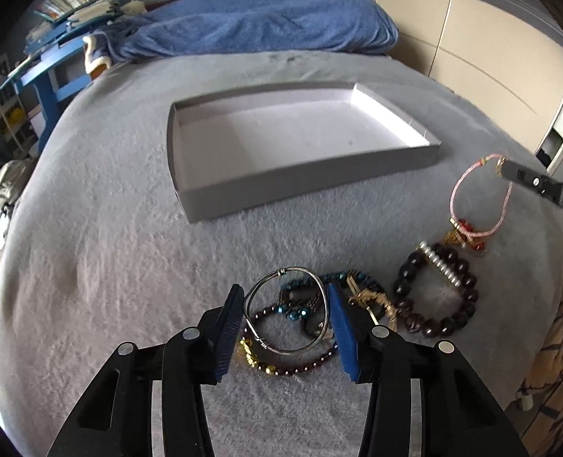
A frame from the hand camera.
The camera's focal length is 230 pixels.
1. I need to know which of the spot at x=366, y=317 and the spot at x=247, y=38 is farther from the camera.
The spot at x=247, y=38
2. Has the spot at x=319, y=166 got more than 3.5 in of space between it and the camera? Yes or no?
Yes
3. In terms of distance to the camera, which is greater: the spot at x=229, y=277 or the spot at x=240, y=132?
The spot at x=240, y=132
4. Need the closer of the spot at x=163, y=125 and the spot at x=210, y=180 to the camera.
The spot at x=210, y=180
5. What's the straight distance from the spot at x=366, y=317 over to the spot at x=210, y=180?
6.7 in
